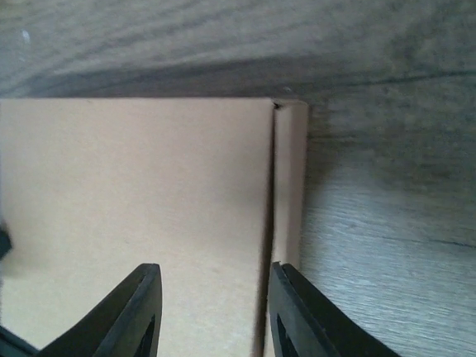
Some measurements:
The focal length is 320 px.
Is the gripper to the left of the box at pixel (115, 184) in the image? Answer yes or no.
No.
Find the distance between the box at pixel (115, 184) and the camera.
Somewhere near 6.3 inches.
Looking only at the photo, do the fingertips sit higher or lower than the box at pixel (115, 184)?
In the photo, the fingertips appear lower than the box at pixel (115, 184).
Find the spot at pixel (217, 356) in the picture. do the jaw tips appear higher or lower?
The jaw tips are higher in the picture.
